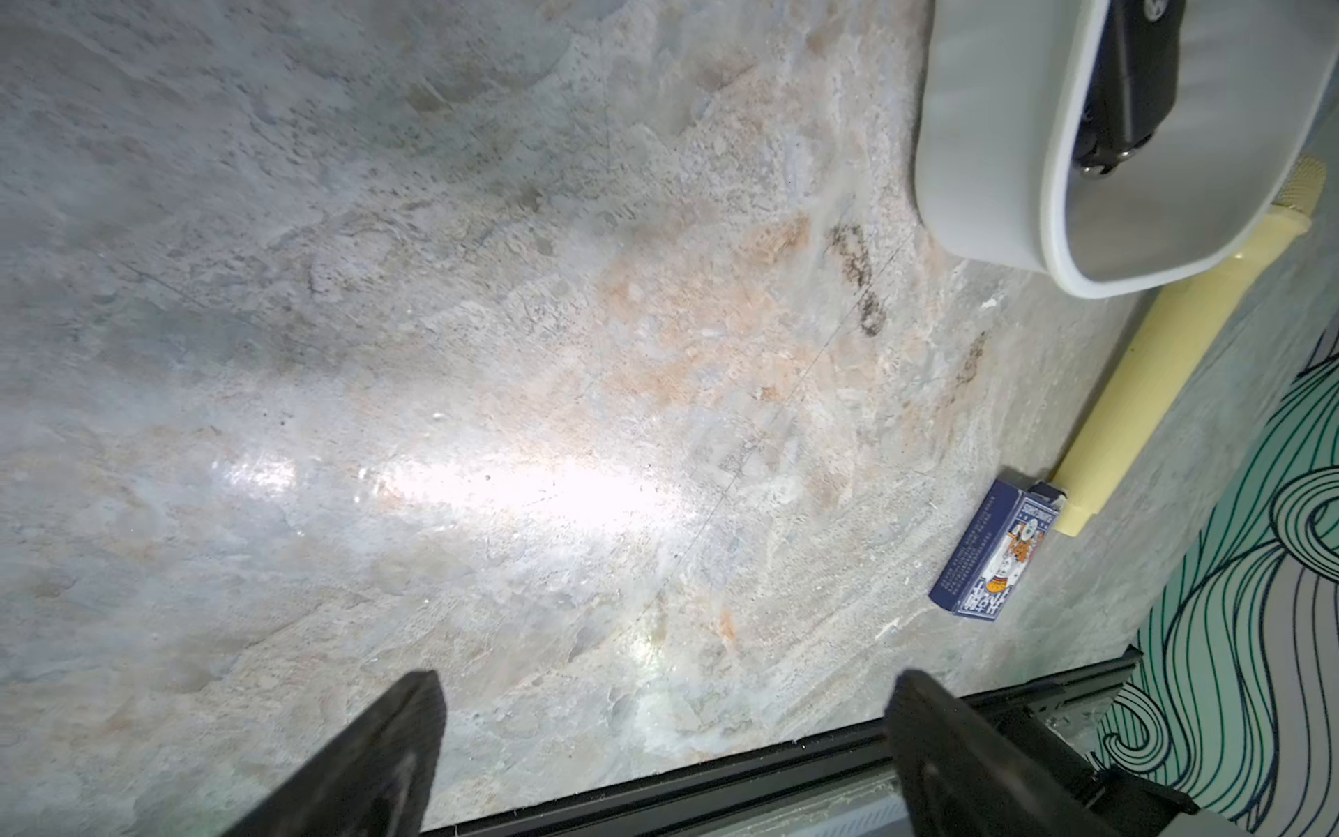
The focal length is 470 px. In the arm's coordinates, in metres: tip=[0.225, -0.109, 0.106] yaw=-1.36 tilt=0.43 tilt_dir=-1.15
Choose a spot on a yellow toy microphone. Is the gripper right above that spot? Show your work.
Yellow toy microphone: pixel (1192, 309)
Where the gripper would land: (556, 472)
Error right in the picture ≈ 0.384 m
Error up in the picture ≈ 0.036 m
Picture right, in the arm's axes = (cos(yaw), sin(yaw)) = (cos(-1.36), sin(-1.36)) = (0.209, -0.978)
Picture up, in the arm's axes = (-sin(yaw), cos(yaw)) = (0.978, 0.209)
Move = error right × picture right + error up × picture up = 0.384 × (0.209, -0.978) + 0.036 × (0.978, 0.209) = (0.115, -0.368) m
Goal = tip + move = (0.225, -0.109) + (0.115, -0.368) = (0.340, -0.477) m
Length of the move = √(0.115² + (-0.368)²) = 0.386 m
Lined up (within 0.02 m)? 0.386 ≥ 0.02, so no
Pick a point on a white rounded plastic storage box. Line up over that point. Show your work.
White rounded plastic storage box: pixel (1123, 234)
Where the gripper would land: (556, 472)
Error right in the picture ≈ 0.255 m
Error up in the picture ≈ 0.078 m
Picture right, in the arm's axes = (cos(yaw), sin(yaw)) = (cos(-1.36), sin(-1.36)) = (0.209, -0.978)
Picture up, in the arm's axes = (-sin(yaw), cos(yaw)) = (0.978, 0.209)
Move = error right × picture right + error up × picture up = 0.255 × (0.209, -0.978) + 0.078 × (0.978, 0.209) = (0.130, -0.233) m
Goal = tip + move = (0.225, -0.109) + (0.130, -0.233) = (0.355, -0.342) m
Length of the move = √(0.130² + (-0.233)²) = 0.267 m
Lined up already (within 0.02 m)? 0.267 ≥ 0.02, so no
